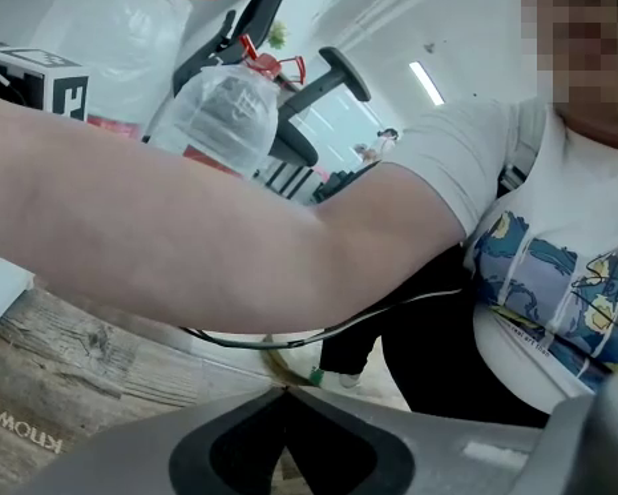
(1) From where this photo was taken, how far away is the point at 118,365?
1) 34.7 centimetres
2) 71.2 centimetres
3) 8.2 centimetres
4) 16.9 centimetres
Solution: 4
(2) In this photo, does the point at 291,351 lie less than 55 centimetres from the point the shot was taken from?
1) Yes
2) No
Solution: 1
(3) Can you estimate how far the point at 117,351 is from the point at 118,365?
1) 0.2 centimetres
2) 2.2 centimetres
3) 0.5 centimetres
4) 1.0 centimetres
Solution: 2
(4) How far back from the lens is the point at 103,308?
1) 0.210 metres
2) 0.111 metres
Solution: 1
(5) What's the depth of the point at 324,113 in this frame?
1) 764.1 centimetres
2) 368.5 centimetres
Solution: 2
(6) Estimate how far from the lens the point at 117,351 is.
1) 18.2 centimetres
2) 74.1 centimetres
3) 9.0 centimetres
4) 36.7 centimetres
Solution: 1
